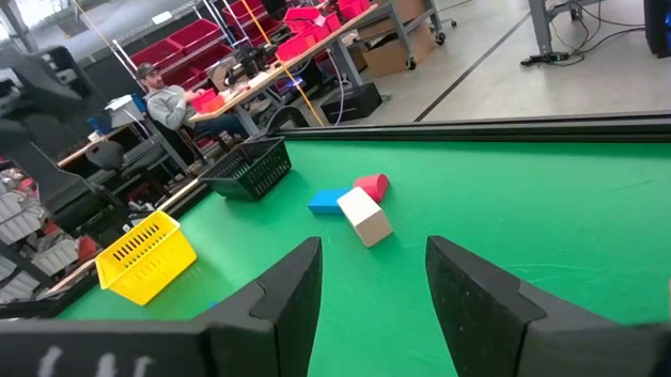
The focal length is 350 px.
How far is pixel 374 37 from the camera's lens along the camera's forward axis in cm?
352.2

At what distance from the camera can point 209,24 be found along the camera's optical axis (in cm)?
380.4

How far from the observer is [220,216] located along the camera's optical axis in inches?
22.83

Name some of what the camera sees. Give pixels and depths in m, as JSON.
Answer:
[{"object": "seated person", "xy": [167, 101], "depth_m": 2.987}]

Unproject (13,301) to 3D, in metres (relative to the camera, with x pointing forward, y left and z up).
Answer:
(0.546, 0.509, -0.179)

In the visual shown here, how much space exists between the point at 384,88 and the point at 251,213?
10.416 feet

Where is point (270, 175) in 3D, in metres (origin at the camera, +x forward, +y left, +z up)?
(0.546, 0.101, 0.020)

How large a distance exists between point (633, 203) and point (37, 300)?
77.9cm

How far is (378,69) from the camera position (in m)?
3.67

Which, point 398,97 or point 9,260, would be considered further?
point 398,97

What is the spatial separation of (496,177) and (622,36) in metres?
2.44

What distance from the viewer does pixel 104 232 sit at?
1.982 feet

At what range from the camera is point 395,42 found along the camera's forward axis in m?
3.39

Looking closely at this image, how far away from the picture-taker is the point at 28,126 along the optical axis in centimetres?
33.0

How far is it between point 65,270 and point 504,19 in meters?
4.20

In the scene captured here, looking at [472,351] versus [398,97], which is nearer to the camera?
[472,351]

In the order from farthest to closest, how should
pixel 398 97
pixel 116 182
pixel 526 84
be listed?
1. pixel 116 182
2. pixel 398 97
3. pixel 526 84

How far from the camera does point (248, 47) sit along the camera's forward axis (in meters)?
2.69
